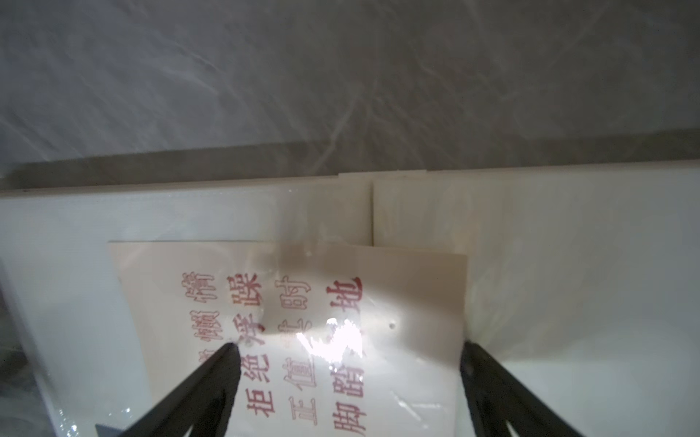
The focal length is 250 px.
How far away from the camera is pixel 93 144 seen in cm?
11.0

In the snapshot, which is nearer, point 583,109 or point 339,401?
point 583,109

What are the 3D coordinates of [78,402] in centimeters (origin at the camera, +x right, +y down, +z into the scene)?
(-14.9, 9.5, 13.5)

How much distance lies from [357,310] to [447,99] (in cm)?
8.4

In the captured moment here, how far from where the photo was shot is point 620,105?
88 millimetres

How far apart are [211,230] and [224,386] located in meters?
0.054

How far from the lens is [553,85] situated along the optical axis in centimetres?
8.8

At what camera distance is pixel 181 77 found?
10.0cm

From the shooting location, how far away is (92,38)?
0.101 metres

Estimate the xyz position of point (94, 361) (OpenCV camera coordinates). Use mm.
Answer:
(-131, 69, 126)

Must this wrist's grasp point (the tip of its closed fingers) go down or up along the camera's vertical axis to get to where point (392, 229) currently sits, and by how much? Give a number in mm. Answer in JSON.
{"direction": "up", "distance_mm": 46}

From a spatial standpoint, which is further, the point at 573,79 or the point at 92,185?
the point at 92,185

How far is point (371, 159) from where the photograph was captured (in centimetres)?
10.0

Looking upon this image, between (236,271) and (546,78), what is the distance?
0.451 feet

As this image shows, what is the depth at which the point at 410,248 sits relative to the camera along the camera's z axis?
0.094 m

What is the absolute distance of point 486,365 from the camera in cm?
8.0

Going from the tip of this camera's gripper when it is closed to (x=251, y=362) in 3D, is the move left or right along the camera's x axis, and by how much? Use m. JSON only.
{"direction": "left", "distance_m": 0.045}

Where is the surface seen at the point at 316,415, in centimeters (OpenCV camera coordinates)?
(-1.5, 8.6, 11.4)

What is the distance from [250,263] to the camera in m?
0.102

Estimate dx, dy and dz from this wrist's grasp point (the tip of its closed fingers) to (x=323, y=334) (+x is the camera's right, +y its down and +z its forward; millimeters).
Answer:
(-11, -4, 9)

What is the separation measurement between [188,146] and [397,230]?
3.72 inches

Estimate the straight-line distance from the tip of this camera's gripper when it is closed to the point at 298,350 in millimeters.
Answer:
26

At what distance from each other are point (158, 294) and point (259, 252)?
0.179ft

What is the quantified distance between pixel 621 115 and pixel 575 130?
0.049 feet

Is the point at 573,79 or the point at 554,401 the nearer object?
the point at 573,79
